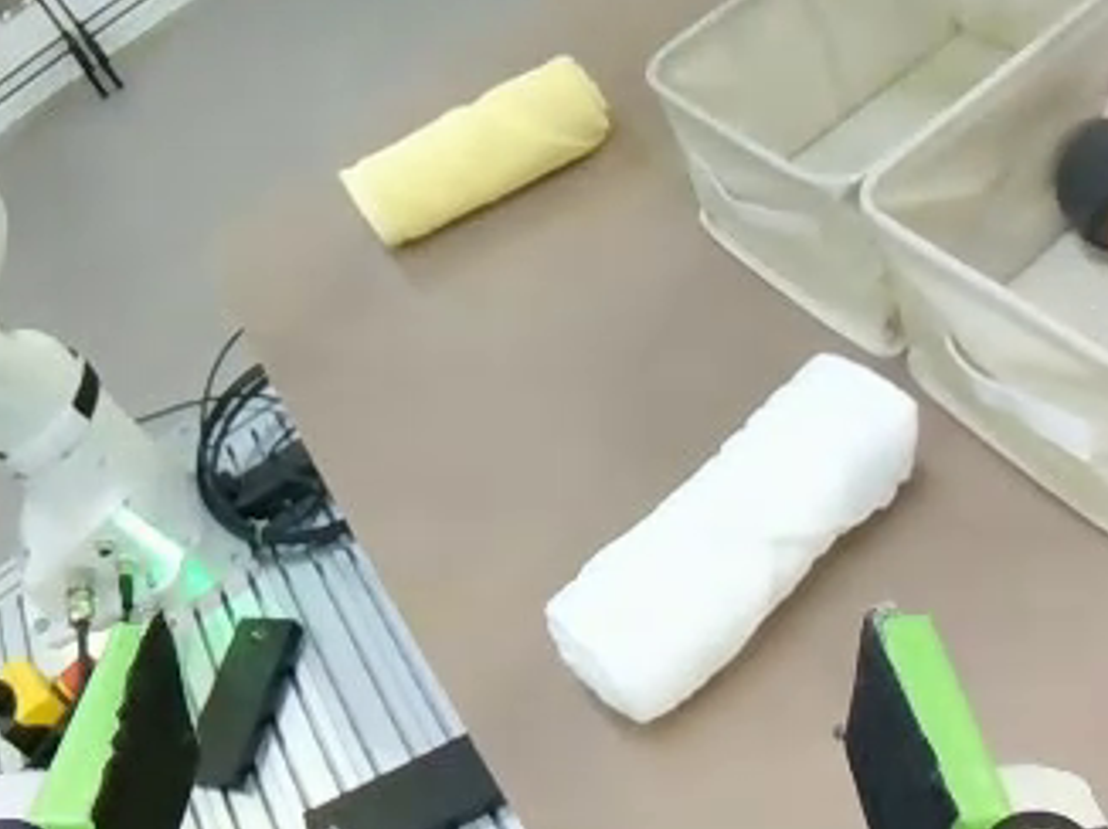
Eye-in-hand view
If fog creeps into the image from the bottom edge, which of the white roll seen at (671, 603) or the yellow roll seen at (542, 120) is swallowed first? the white roll
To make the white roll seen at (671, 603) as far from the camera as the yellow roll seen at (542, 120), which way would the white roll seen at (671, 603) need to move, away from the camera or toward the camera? away from the camera
